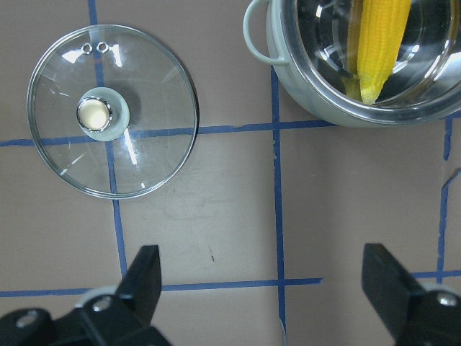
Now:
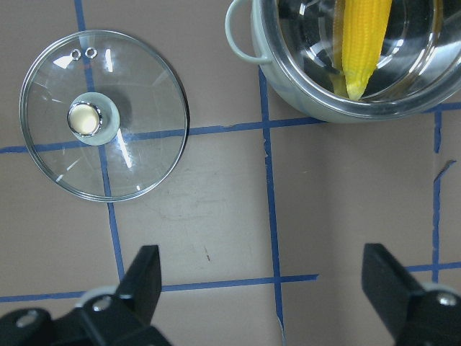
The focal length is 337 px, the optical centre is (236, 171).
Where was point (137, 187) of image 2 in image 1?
[142, 185]
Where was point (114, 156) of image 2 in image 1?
[122, 153]
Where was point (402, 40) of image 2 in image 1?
[418, 46]
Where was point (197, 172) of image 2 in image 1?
[205, 172]
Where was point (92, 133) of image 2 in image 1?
[101, 129]
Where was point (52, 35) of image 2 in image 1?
[63, 28]
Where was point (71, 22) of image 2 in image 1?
[83, 16]
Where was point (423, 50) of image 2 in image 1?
[439, 56]
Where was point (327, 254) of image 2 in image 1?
[332, 258]
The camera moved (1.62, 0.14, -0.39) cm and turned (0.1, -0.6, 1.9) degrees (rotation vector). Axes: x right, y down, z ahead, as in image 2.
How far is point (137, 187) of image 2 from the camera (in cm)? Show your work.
Same point in image 1: (142, 185)
Lens distortion: small
Without the rotation = (142, 185) rotated by (-0.1, 0.6, -1.9) degrees = (146, 189)
Shift in x = 146 - 137 = 9 px, too small to triangulate
Depth ≈ 49.3 cm
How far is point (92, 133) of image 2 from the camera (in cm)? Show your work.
Same point in image 1: (101, 129)
Lens distortion: small
Without the rotation = (101, 129) rotated by (-0.1, 0.6, -1.9) degrees = (104, 134)
Shift in x = 104 - 92 = 12 px
Pixels from centre = 104 - 236 = -132 px
Depth = (focal length × move right - pixels from centre × move ahead) / shift = (337 × 1.62 - (-132) × (-0.39)) / 12 = (545.94 - 51.48) / 12 = 494.46 / 12 = 41.2 cm
